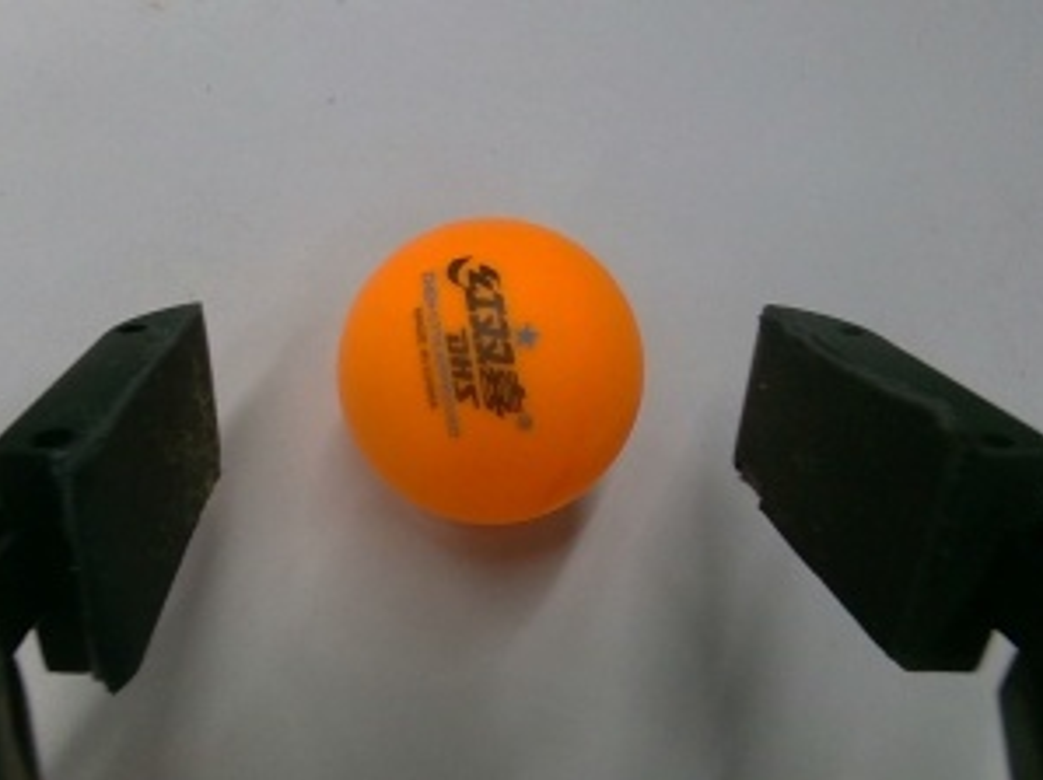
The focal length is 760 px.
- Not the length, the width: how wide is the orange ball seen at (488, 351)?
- Roughly 3.6 cm
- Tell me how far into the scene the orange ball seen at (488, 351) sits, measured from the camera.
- Roughly 8.3 cm
